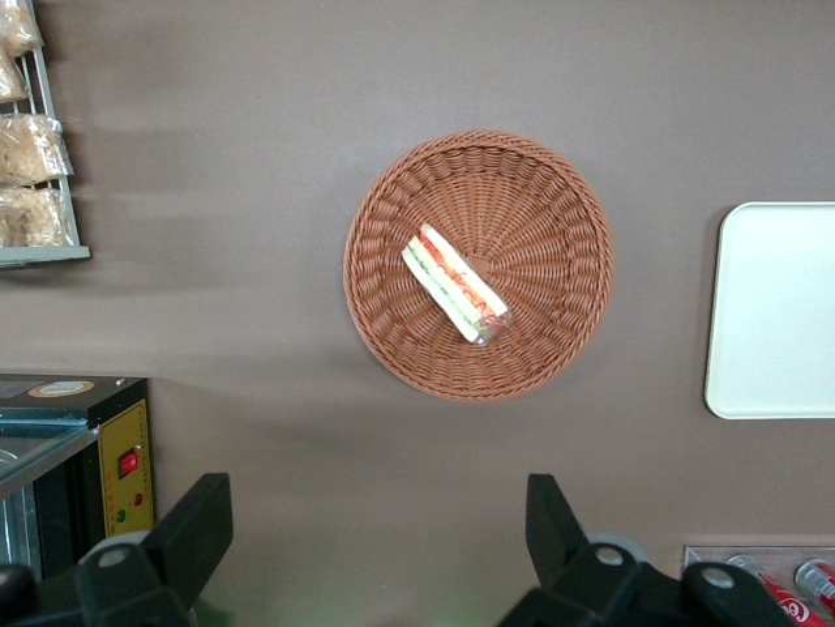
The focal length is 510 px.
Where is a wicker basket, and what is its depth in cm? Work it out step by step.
Position in the image: (574, 333)
Opposite edges: (343, 265), (612, 265)
Span in the image = 612 - 343 = 269 px
Real span ≈ 29.3 cm
Depth = focal length · real span / span in the image = 510 · 29.3 / 269 = 55.6 cm
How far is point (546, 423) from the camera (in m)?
0.64
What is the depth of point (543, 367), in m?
0.58
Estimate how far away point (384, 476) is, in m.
0.65
